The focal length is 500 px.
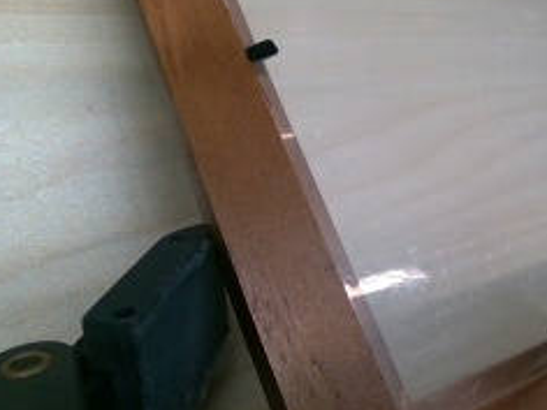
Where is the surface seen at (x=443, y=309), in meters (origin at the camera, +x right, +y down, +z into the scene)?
(0.048, 0.030, 0.137)

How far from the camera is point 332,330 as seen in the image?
0.230 feet

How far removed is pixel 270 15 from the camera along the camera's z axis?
152 millimetres

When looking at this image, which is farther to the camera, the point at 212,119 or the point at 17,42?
the point at 17,42

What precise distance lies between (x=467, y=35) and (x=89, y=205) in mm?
142

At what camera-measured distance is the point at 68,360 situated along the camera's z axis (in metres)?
0.065

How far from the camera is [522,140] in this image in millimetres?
172

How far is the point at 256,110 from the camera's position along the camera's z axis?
8.7 centimetres

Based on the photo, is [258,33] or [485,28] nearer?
[258,33]

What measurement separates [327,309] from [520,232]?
11.2cm

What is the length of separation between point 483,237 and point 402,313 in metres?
0.041

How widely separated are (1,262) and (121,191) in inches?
1.08

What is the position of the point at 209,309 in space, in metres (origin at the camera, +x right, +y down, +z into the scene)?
(-0.010, 0.017, 0.084)

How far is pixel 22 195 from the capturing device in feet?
0.372

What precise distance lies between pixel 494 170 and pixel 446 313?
56 mm

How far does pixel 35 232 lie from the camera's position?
0.367ft

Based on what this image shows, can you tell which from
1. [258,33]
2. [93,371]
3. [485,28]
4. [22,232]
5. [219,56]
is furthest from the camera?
[485,28]

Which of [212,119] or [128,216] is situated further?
[128,216]

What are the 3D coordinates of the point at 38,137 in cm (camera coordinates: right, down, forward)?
(-5.0, -1.4, 11.9)

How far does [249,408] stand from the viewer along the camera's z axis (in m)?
0.112

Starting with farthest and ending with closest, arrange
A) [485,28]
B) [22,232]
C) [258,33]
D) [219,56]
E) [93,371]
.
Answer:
[485,28] → [258,33] → [22,232] → [219,56] → [93,371]

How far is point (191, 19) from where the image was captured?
0.094 m

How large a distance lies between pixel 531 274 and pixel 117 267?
4.84 inches
